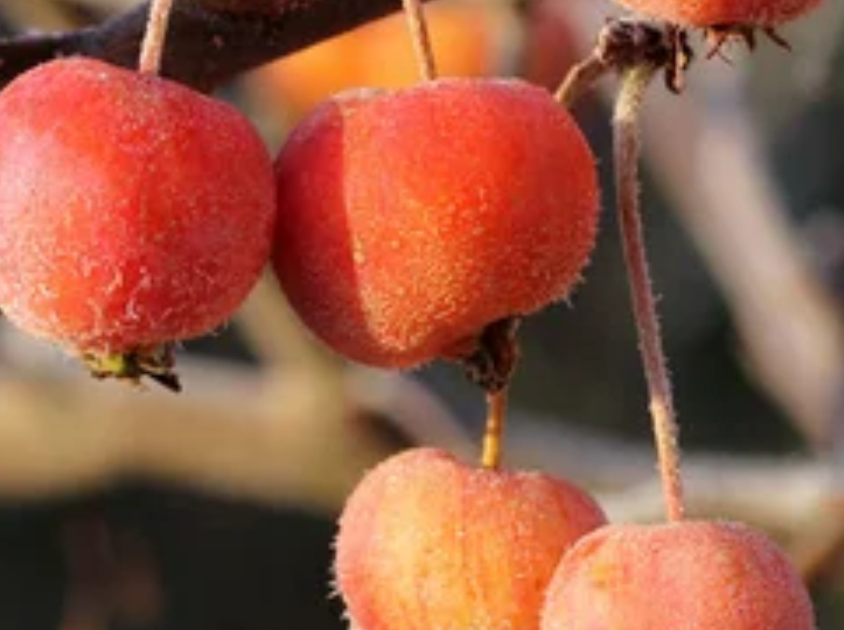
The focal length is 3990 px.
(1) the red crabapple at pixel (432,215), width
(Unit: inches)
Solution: 1.0 inches
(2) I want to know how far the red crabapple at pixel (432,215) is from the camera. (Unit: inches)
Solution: 12.1 inches
